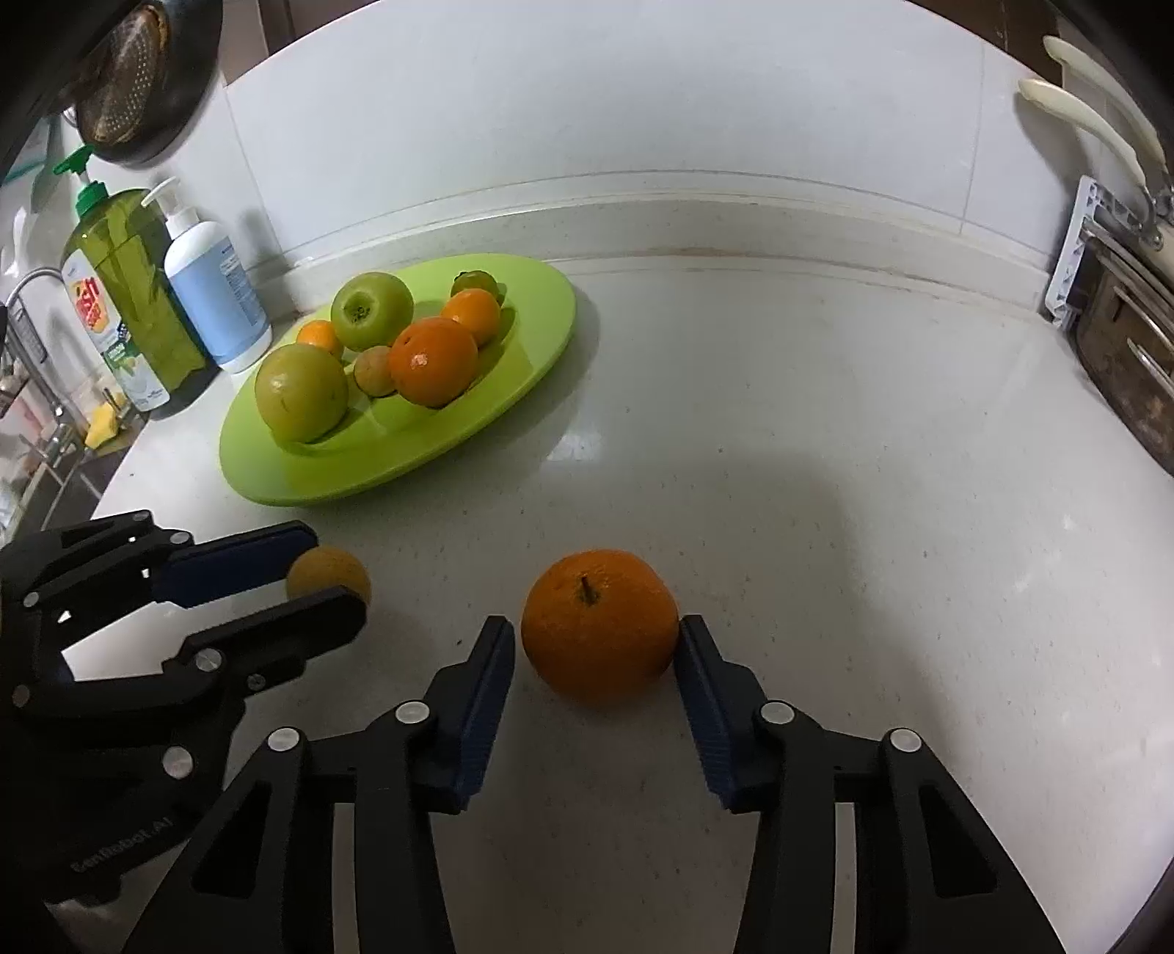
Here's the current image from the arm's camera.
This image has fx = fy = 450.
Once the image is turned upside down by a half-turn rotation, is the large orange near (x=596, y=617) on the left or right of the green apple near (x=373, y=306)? Left
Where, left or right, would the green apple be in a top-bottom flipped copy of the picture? Left
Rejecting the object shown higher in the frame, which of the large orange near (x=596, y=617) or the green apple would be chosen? The large orange
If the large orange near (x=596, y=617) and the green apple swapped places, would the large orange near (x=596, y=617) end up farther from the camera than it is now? Yes
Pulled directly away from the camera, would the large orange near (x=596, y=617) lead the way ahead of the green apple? No
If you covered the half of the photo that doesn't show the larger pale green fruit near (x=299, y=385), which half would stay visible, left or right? Left
